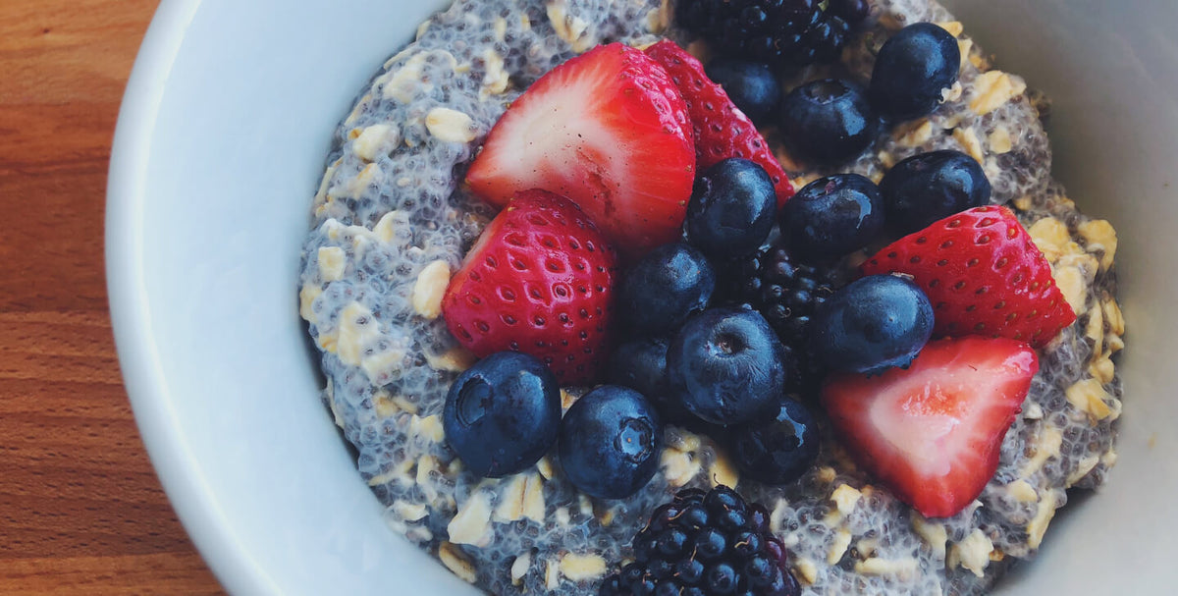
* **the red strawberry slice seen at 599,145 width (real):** 29 mm
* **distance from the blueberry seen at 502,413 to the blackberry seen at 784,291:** 44 mm
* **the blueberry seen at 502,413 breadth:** 16 mm
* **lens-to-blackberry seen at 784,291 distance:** 173 mm
